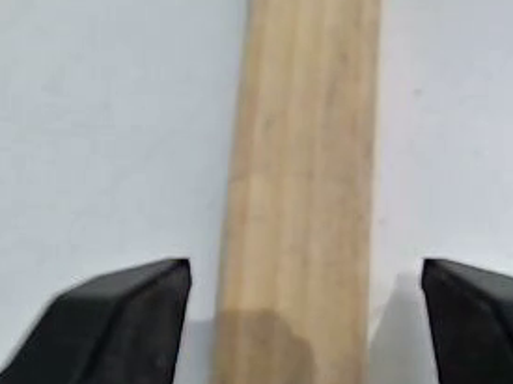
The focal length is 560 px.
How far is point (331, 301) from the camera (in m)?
0.100
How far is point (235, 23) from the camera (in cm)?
13.0
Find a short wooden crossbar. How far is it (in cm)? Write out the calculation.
Position in the image: (299, 155)
Edge pixels: (221, 259), (368, 264)
Apparent size = √((368 − 221)² + (264 − 259)²) = 147 px
True size ≈ 2.7 cm
Distance = focal length × true size ÷ apparent size = 560 × 2.7 ÷ 147 = 10.3 cm
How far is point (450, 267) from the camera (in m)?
0.090
